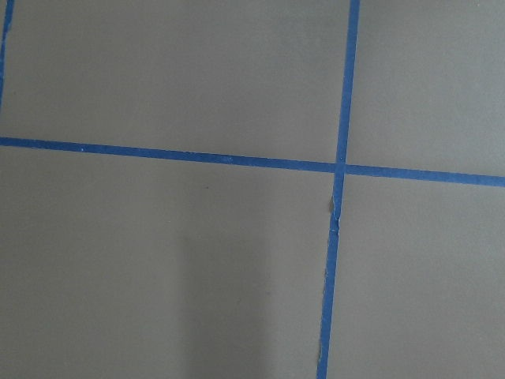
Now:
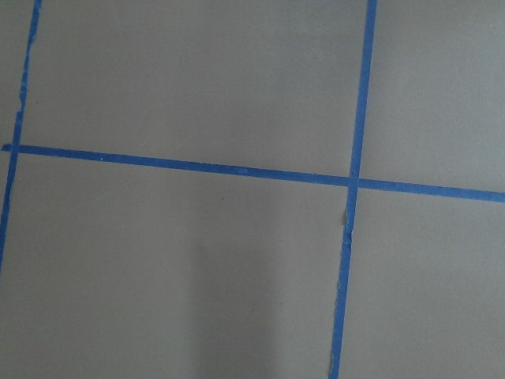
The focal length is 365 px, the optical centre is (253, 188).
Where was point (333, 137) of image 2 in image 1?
[318, 123]
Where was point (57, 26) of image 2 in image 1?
[32, 13]
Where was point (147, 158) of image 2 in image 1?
[128, 148]
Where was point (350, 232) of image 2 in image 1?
[337, 219]
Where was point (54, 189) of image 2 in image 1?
[34, 181]
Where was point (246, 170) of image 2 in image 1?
[230, 158]
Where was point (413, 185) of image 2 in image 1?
[400, 170]
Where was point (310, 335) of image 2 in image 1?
[298, 324]
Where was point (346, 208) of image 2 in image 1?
[333, 194]
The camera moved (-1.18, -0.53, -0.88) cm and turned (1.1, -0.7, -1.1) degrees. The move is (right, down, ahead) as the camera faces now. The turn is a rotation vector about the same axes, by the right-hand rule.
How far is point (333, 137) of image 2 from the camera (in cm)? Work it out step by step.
Same point in image 1: (318, 123)
Lens distortion: small
Without the rotation = (318, 123) rotated by (-1.1, 0.7, 1.1) degrees = (324, 131)
Parallax in x = 324 - 333 = -9 px, too small to triangulate
Depth ≈ 40.1 cm
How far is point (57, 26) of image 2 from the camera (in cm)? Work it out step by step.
Same point in image 1: (32, 13)
Lens distortion: small
Without the rotation = (32, 13) rotated by (-1.1, 0.7, 1.1) degrees = (43, 19)
Parallax in x = 43 - 57 = -14 px
Pixels from centre = 43 - 253 = -210 px
Depth = (focal length · move right - pixels from centre · move ahead) / parallax = (365 · (-1.18) - (-210) · (-0.88)) / (-14) = (-430.7 - 184.8) / (-14) = -615.5 / (-14) = 44.0 cm
